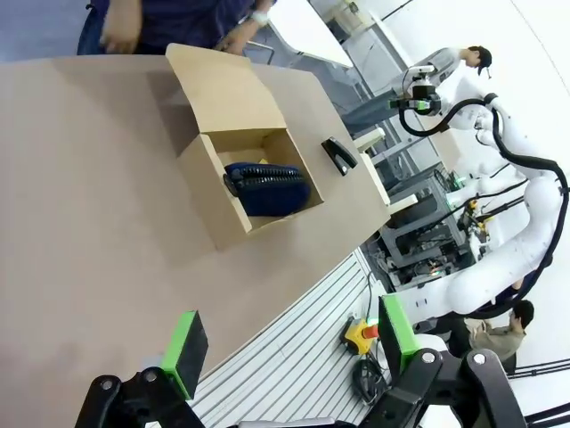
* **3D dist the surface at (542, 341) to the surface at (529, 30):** 332.4 cm
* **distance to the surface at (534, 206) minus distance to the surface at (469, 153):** -219.1 cm
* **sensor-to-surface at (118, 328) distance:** 37.9 cm
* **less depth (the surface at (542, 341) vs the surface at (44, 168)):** The surface at (44, 168)
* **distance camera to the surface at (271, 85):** 86.0 cm
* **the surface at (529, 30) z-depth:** 245.8 cm
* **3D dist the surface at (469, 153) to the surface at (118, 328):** 335.0 cm
